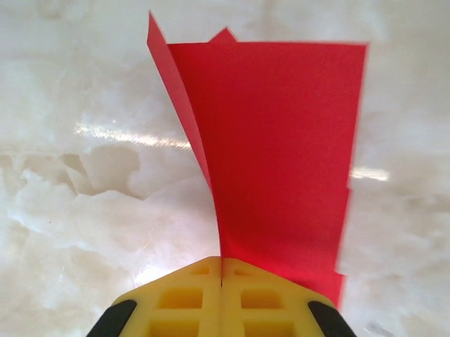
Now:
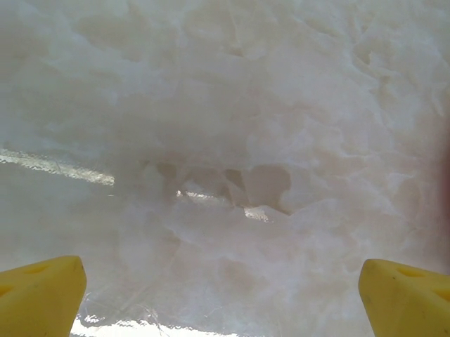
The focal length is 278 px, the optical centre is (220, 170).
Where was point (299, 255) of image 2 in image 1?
[161, 244]
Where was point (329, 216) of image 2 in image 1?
[196, 199]
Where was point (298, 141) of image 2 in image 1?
[144, 110]
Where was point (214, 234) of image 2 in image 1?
[61, 223]
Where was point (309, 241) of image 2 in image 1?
[171, 229]
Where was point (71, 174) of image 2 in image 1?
out of view
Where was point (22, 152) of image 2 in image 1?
out of view
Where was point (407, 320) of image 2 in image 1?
on the gripper
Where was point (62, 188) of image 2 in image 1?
out of view
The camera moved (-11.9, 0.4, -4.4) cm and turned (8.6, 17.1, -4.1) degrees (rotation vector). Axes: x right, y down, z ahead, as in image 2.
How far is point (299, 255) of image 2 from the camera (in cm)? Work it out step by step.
Same point in image 1: (161, 244)
Lens distortion: small
With the camera's turn undone = (161, 244) rotated by (-8.6, -17.1, 4.1) degrees = (51, 295)
Shift in x = 51 - 299 = -248 px
Pixels from centre = 51 - 220 = -169 px
Depth = (focal length * move right - pixels from centre * move ahead) / shift = (278 * (-11.9) - (-169) * (-4.4)) / (-248) = (-3308.2 - 743.6) / (-248) = -4051.8 / (-248) = 16.3 cm
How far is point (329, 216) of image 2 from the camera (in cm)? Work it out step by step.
Same point in image 1: (196, 199)
Lens distortion: small
With the camera's turn undone = (196, 199) rotated by (-8.6, -17.1, 4.1) degrees = (101, 241)
Shift in x = 101 - 329 = -228 px
Pixels from centre = 101 - 220 = -119 px
Depth = (focal length * move right - pixels from centre * move ahead) / shift = (278 * (-11.9) - (-119) * (-4.4)) / (-228) = (-3308.2 - 523.6) / (-228) = -3831.8 / (-228) = 16.8 cm
